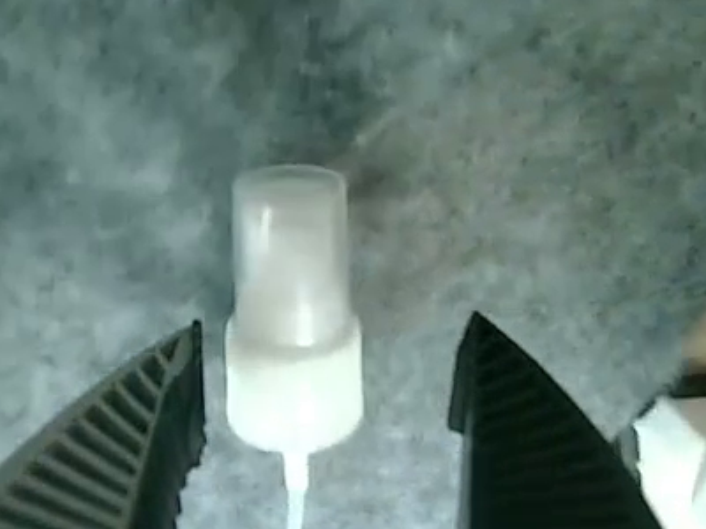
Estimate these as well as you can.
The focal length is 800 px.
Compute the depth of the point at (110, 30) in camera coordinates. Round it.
Estimated at 11 centimetres.
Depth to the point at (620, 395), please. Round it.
Around 18 centimetres.
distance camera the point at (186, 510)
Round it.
Looks like 15 centimetres.
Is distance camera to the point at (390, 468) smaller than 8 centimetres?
no
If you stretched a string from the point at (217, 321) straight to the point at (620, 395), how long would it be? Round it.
About 9 centimetres.
